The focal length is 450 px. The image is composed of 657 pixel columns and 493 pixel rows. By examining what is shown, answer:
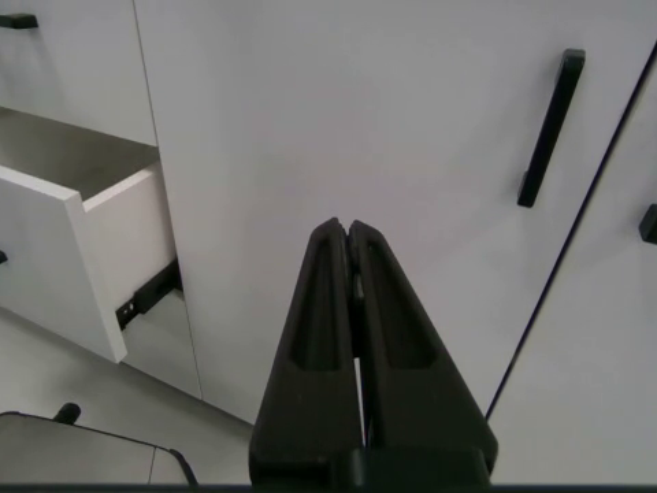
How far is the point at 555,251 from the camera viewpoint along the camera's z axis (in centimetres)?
36.2

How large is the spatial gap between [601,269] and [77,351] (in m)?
0.891

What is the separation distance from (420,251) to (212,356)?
37.1cm

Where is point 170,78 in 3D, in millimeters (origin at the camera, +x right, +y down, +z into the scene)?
(-148, -157, 410)

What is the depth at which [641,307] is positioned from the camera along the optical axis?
0.363 metres

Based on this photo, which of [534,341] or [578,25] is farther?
[534,341]

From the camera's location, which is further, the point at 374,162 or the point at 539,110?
the point at 374,162

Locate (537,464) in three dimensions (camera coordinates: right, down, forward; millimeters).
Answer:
(234, 246, 506)

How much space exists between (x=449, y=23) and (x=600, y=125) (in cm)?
12.2

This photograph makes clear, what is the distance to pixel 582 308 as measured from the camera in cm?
38.3

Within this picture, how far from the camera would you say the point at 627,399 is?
415 millimetres

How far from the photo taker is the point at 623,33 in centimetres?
27.2

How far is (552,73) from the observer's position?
29.6 centimetres

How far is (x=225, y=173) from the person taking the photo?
0.443 m

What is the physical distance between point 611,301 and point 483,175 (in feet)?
0.495

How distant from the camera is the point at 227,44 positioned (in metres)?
0.368

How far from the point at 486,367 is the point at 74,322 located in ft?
1.503

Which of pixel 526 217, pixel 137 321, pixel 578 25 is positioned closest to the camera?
pixel 578 25

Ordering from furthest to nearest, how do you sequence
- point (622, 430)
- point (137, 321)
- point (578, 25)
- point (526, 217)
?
point (137, 321), point (622, 430), point (526, 217), point (578, 25)

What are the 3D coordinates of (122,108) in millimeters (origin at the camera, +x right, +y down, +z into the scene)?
(-216, -144, 457)

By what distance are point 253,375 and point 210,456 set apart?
209 millimetres

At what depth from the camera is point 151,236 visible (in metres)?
0.524

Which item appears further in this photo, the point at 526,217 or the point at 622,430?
the point at 622,430
